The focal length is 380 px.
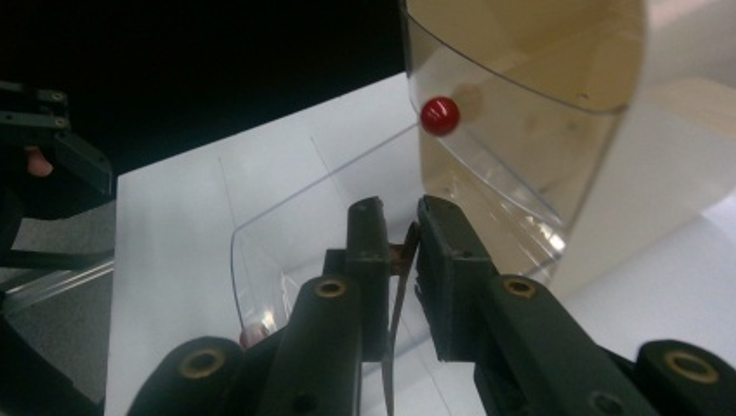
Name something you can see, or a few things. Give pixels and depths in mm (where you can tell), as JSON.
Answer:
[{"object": "red knob", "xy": [440, 113], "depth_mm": 159}, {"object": "thin clear wall", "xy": [398, 286]}]

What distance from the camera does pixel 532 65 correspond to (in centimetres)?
25.4

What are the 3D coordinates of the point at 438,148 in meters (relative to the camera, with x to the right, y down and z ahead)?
(0.050, -0.042, 0.266)

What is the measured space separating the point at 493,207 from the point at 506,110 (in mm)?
142

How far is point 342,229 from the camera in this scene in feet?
0.986

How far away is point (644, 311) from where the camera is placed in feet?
0.734

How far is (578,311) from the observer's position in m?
0.230

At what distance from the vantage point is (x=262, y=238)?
0.309 m

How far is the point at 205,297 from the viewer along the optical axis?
0.282m

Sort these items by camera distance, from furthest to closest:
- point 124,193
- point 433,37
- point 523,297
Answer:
point 124,193, point 433,37, point 523,297

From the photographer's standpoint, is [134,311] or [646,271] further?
[134,311]

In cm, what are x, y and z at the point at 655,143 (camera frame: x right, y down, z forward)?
(10.1, -2.3, 13.1)

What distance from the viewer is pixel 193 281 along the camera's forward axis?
293 millimetres

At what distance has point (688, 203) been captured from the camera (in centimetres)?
21.1

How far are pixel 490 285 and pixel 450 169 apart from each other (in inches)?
8.76

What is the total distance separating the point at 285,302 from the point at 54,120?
0.185 metres

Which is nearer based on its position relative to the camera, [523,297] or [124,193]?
[523,297]

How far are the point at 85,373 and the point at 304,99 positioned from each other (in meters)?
0.920
